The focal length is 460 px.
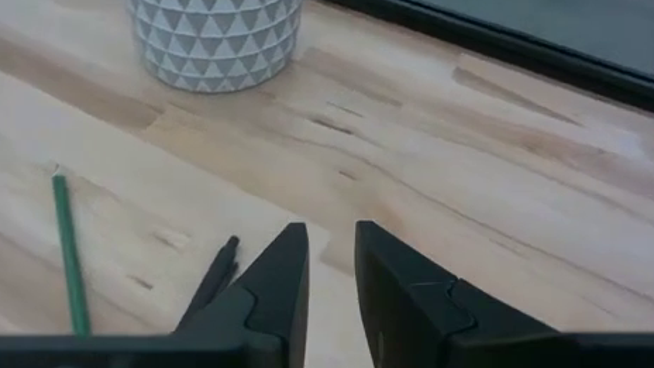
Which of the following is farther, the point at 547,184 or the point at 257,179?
the point at 547,184

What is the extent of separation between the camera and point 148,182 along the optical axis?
287 millimetres

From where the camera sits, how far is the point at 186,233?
0.883 ft

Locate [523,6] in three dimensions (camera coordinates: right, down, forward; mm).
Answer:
(898, -816, 2127)

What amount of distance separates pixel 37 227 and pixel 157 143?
0.091 metres

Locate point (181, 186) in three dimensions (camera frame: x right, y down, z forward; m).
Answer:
(-0.094, 0.002, 0.288)

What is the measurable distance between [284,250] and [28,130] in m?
0.295

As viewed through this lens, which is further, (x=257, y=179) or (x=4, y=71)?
(x=4, y=71)

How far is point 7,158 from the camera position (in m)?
0.284

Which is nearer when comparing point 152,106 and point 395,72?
point 152,106

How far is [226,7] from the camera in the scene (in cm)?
28.0

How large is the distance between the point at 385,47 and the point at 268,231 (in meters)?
0.212

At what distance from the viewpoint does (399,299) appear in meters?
0.077

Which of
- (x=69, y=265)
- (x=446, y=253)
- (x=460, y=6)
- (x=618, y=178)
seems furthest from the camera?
(x=460, y=6)

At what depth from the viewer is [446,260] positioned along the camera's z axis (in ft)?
0.919

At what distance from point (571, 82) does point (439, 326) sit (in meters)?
0.395

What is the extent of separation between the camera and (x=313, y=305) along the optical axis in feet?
0.831

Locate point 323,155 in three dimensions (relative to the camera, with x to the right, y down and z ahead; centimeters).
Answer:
(-0.3, -2.0, 31.7)

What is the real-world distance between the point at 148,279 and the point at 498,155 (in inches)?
9.75

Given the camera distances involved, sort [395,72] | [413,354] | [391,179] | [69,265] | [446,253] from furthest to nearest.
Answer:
[395,72] > [391,179] > [446,253] > [69,265] > [413,354]

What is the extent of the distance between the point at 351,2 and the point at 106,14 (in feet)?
0.741

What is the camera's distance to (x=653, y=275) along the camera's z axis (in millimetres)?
291

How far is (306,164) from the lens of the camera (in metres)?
0.311
